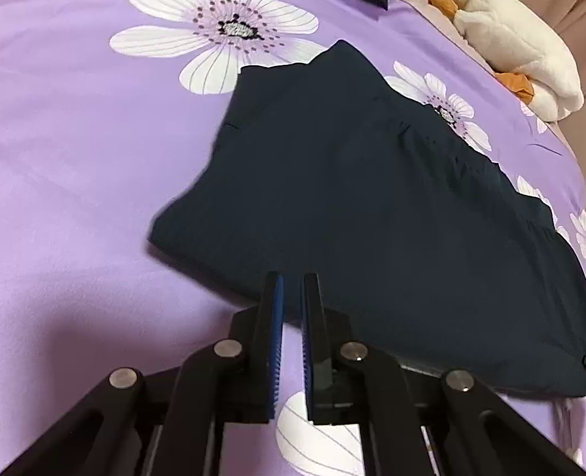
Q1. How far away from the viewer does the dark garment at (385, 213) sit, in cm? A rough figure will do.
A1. 26

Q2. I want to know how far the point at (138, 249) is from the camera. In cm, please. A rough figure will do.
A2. 17

